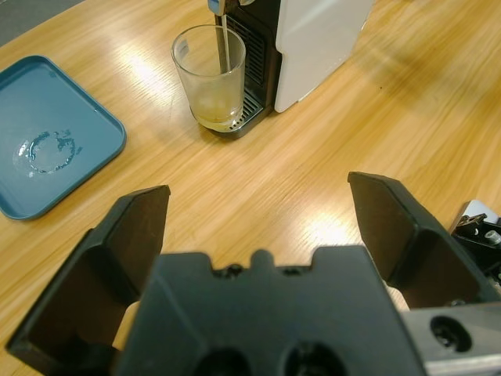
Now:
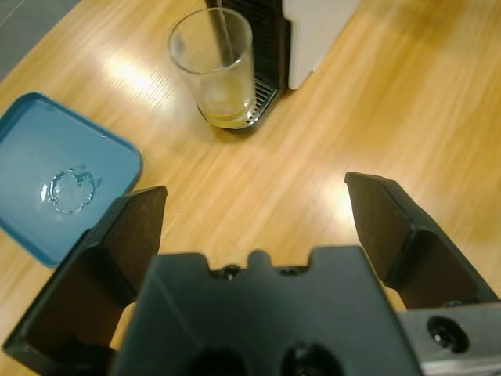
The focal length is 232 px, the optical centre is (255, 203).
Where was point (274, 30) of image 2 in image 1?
[267, 57]
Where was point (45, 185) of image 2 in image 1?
[26, 141]
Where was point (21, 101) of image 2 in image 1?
[27, 61]
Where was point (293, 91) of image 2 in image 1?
[278, 113]
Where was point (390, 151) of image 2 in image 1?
hidden
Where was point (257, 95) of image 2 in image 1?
[244, 108]
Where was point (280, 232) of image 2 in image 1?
[238, 231]
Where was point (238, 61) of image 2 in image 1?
[231, 72]
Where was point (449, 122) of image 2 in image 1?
[402, 169]
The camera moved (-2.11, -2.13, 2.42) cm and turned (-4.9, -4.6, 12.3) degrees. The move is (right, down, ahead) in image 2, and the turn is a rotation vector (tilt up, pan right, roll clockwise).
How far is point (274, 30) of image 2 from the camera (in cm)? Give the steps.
In image 1: (267, 57)
Lens distortion: small
Without the rotation = (267, 57) rotated by (4.9, 4.6, -12.3) degrees = (251, 26)
Disparity in x = 251 − 274 = -23 px
Pixels from centre = 251 − 255 = -4 px
Depth = (focal length × move right − pixels from centre × move ahead) ÷ disparity = (232 × (-2.11) − (-4) × 2.42) ÷ (-23) = (-489.52 − (-9.68)) ÷ (-23) = -479.84 ÷ (-23) = 20.9 cm
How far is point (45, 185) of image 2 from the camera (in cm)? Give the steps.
In image 1: (26, 141)
Lens distortion: too large to triangulate
Depth by eye ≈ 29.3 cm
